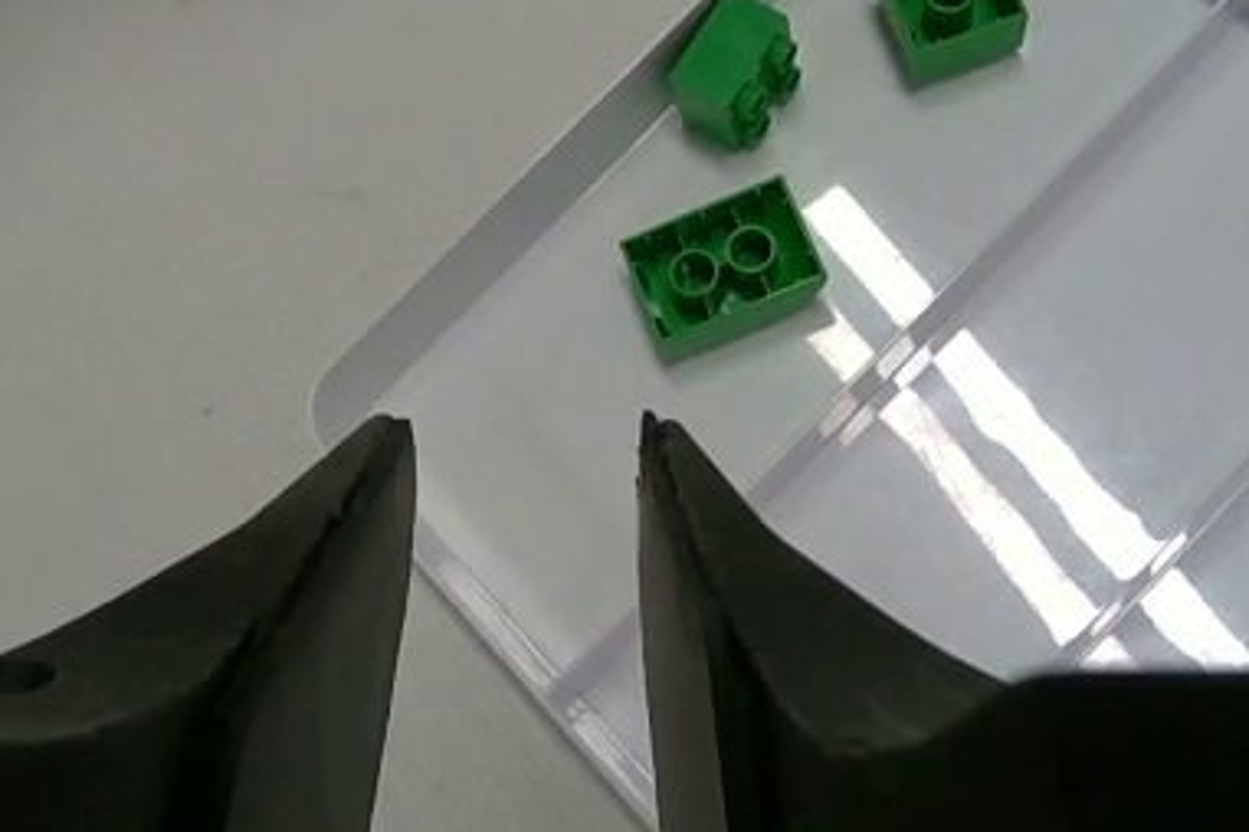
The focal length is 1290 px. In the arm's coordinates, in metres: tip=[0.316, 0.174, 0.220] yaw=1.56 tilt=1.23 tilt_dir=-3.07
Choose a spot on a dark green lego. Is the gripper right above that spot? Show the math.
Dark green lego: pixel (952, 1)
Spot straight below the gripper: (719, 619)
Gap right in the image ≈ 0.072 m
Gap up in the image ≈ 0.167 m
Image right, in the arm's axes = (cos(yaw), sin(yaw)) = (cos(1.56), sin(1.56)) = (0.011, 1.000)
Image up, in the arm's axes = (-sin(yaw), cos(yaw)) = (-1.000, 0.011)
Move = gap right × image right + gap up × image up = 0.072 × (0.011, 1.000) + 0.167 × (-1.000, 0.011) = (-0.166, 0.074) m
New position = tip + move = (0.316, 0.174) + (-0.166, 0.074) = (0.150, 0.248) m
Distance to move = √((-0.166)² + 0.074²) = 0.182 m
Lined up (within 0.02 m)? 0.182 ≥ 0.02, so no
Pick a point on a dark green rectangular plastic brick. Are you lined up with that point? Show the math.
Dark green rectangular plastic brick: pixel (726, 270)
Spot straight below the gripper: (719, 619)
Gap right in the image ≈ 0.006 m
Gap up in the image ≈ 0.090 m
Image right, in the arm's axes = (cos(yaw), sin(yaw)) = (cos(1.56), sin(1.56)) = (0.011, 1.000)
Image up, in the arm's axes = (-sin(yaw), cos(yaw)) = (-1.000, 0.011)
Move = gap right × image right + gap up × image up = 0.006 × (0.011, 1.000) + 0.090 × (-1.000, 0.011) = (-0.090, 0.007) m
New position = tip + move = (0.316, 0.174) + (-0.090, 0.007) = (0.226, 0.181) m
Distance to move = √((-0.090)² + 0.007²) = 0.090 m
Lined up (within 0.02 m)? 0.090 ≥ 0.02, so no
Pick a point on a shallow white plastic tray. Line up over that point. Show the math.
Shallow white plastic tray: pixel (1214, 339)
Spot straight below the gripper: (719, 619)
Gap right in the image ≈ 0.130 m
Gap up in the image ≈ 0.068 m
Image right, in the arm's axes = (cos(yaw), sin(yaw)) = (cos(1.56), sin(1.56)) = (0.011, 1.000)
Image up, in the arm's axes = (-sin(yaw), cos(yaw)) = (-1.000, 0.011)
Move = gap right × image right + gap up × image up = 0.130 × (0.011, 1.000) + 0.068 × (-1.000, 0.011) = (-0.067, 0.131) m
New position = tip + move = (0.316, 0.174) + (-0.067, 0.131) = (0.249, 0.305) m
Distance to move = √((-0.067)² + 0.131²) = 0.147 m
Already lined up (within 0.02 m)? 0.147 ≥ 0.02, so no
